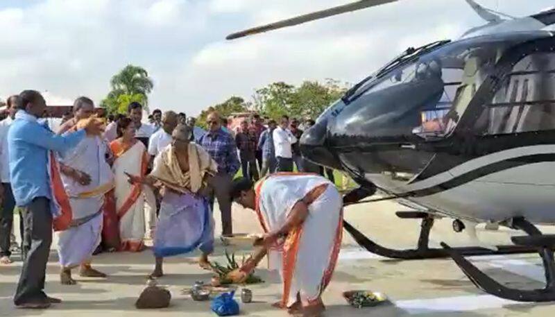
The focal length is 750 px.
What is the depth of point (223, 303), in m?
5.805
